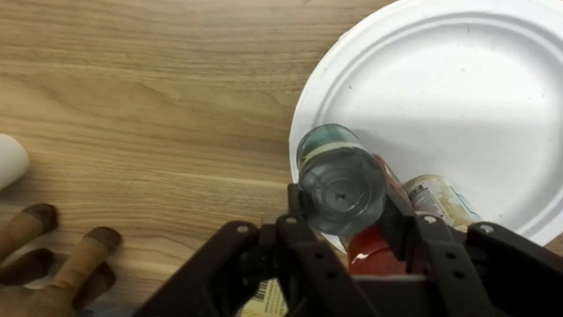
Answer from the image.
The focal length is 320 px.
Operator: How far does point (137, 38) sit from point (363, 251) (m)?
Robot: about 0.225m
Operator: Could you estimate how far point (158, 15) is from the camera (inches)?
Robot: about 9.5in
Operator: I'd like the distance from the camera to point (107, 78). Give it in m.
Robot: about 0.265m
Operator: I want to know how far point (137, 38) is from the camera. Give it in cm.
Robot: about 25.0cm
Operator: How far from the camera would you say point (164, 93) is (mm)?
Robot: about 263mm
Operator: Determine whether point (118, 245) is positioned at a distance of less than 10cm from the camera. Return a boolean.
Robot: false
